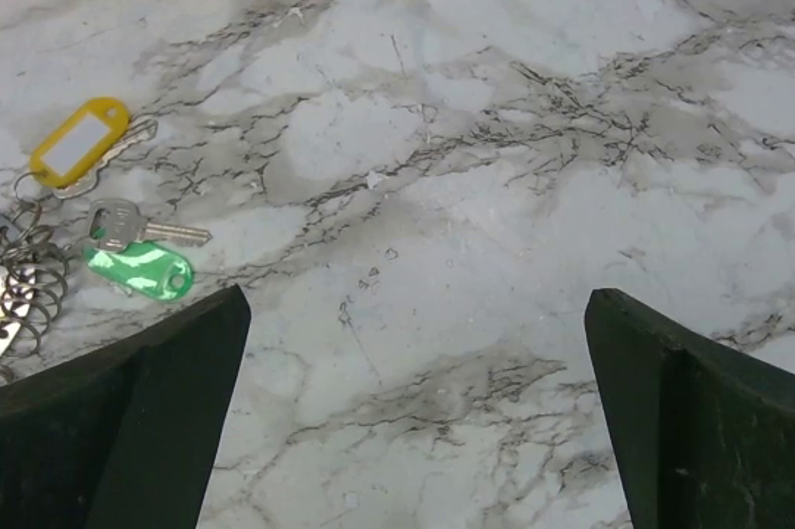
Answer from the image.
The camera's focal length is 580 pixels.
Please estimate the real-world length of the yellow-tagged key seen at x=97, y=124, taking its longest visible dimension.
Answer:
approx. 49 millimeters
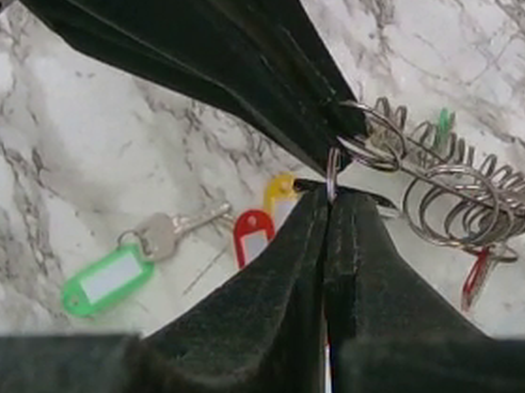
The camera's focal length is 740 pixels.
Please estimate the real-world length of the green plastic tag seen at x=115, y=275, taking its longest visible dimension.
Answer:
approx. 46 millimeters
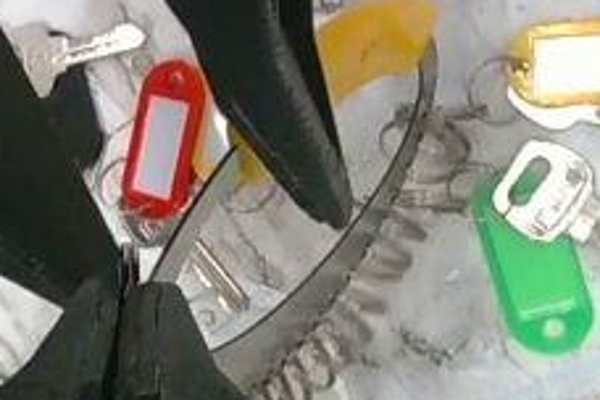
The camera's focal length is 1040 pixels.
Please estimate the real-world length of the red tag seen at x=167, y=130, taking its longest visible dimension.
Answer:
approx. 48 millimeters
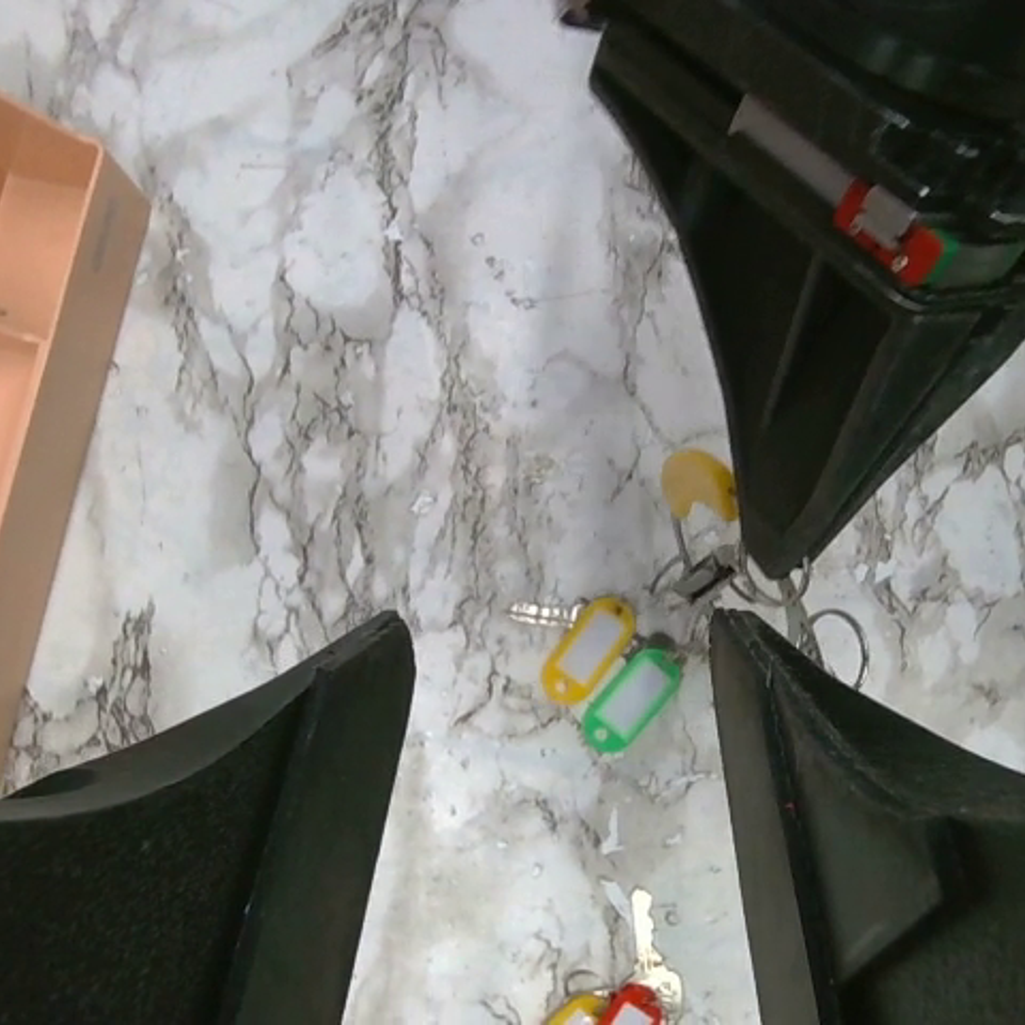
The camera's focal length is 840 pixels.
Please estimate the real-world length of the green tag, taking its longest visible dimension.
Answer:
approx. 49 millimeters
